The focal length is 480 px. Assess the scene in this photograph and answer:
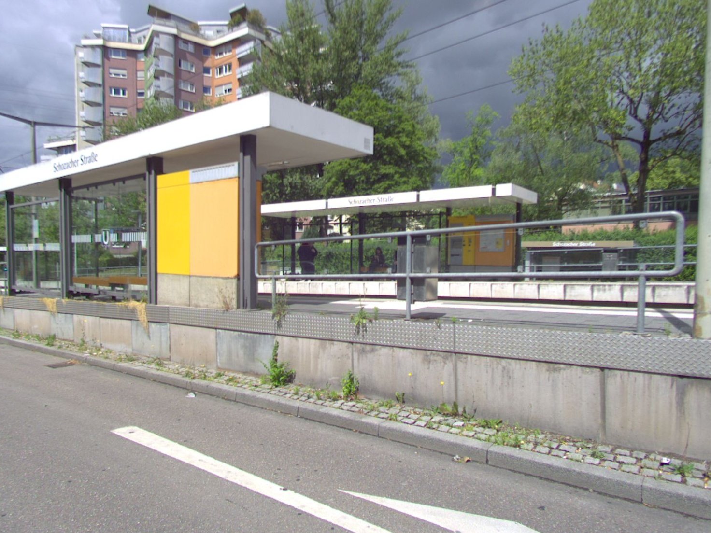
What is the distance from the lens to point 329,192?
35.5 metres

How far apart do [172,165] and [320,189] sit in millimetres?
28109

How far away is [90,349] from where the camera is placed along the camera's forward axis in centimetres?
856

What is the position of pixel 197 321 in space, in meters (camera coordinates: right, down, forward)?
(-2.35, 0.80, 6.96)

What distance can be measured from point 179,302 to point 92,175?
4.02 metres

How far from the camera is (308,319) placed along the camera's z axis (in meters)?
5.63

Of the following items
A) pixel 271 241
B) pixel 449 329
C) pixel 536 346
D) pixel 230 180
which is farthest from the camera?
pixel 230 180

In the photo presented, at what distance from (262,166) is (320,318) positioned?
99.3 inches

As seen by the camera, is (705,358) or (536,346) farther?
(536,346)

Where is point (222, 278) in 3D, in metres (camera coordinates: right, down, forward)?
(-1.87, 0.16, 6.65)

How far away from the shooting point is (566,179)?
34085 millimetres

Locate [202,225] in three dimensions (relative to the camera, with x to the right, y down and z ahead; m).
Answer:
(-2.24, -0.58, 6.86)

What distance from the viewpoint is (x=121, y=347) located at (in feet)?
26.9

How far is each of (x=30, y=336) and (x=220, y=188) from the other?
7.36 m

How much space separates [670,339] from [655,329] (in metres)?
0.19

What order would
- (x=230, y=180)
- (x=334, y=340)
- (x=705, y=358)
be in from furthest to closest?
(x=230, y=180) > (x=334, y=340) > (x=705, y=358)

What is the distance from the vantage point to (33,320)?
10746 millimetres

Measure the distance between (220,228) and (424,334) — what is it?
3.39m

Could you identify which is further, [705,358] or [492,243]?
[492,243]

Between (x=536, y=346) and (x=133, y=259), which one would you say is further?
(x=133, y=259)

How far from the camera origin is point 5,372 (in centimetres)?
710

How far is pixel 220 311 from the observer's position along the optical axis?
6592 millimetres

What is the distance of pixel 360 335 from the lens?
5229mm
